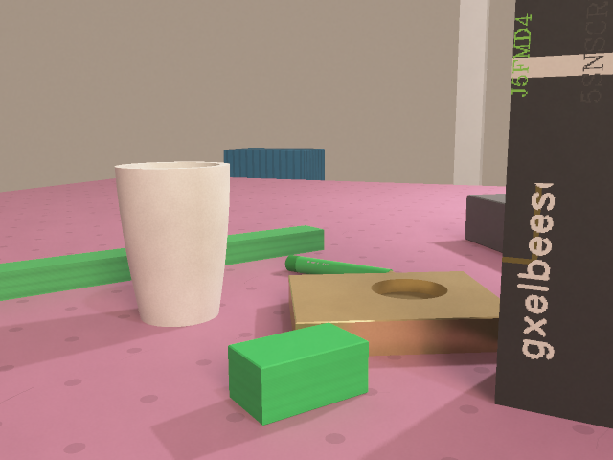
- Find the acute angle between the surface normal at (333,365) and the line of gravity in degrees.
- 90°
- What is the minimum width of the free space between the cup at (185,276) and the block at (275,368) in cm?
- 7.4 cm
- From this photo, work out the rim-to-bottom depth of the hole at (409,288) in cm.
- 0.7 cm
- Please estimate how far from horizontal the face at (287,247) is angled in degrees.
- 90°
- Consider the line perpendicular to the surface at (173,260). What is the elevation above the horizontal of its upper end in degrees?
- 6°
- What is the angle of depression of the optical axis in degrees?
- 10°
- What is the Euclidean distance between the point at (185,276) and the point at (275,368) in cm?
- 9.9 cm
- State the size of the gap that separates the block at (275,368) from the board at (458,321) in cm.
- 1.3 cm
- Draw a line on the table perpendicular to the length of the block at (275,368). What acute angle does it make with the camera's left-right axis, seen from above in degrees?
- 57°
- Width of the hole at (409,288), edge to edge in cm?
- 3.6 cm
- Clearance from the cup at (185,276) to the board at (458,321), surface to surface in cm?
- 3.3 cm
